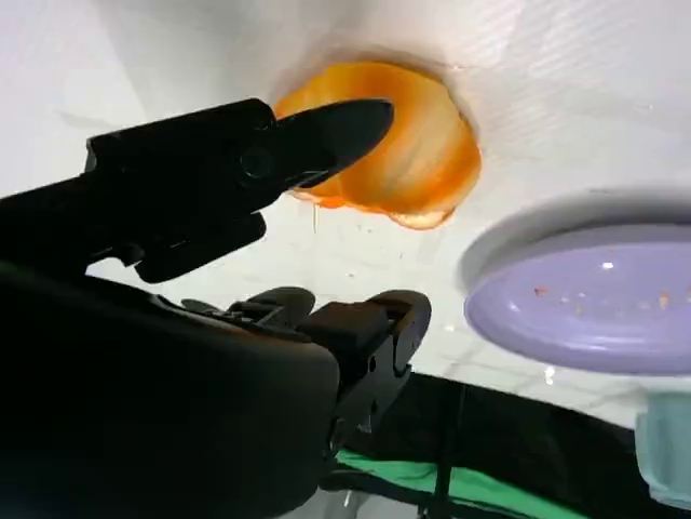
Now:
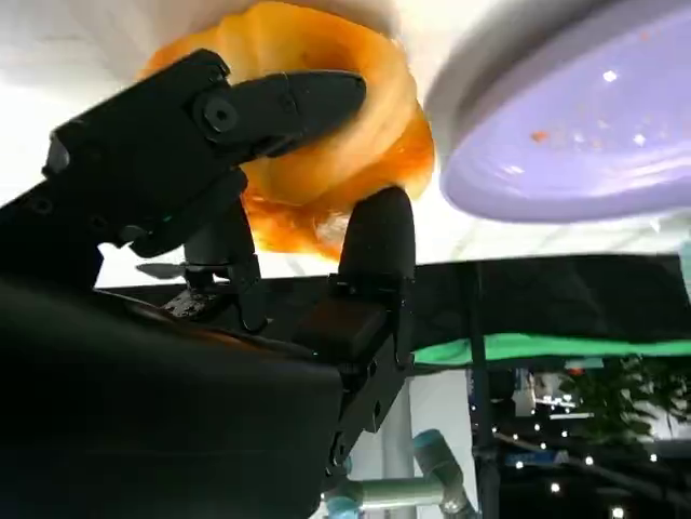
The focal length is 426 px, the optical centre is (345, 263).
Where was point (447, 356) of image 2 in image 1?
[411, 476]
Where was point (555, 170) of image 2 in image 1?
[545, 319]
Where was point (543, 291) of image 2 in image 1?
[515, 439]
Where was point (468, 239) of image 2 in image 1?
[464, 360]
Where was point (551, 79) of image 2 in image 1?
[551, 257]
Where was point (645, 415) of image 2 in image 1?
out of view
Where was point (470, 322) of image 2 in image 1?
[442, 446]
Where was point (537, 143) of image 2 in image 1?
[536, 295]
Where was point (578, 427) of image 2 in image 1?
out of view
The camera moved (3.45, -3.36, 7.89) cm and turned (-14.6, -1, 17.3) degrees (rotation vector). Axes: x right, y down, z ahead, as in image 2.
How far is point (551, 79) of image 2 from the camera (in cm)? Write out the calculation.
Same point in image 1: (551, 257)
Lens distortion: small
Corrected for the turn = (551, 257) rotated by (14.6, 1, -17.3) degrees = (543, 79)
Disparity in x = 543 - 551 = -8 px, too small to triangulate
Depth by eye ≈ 13.5 cm
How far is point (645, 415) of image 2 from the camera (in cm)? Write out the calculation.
Same point in image 1: out of view, so can't triangulate
Depth by eye ≈ 342.8 cm
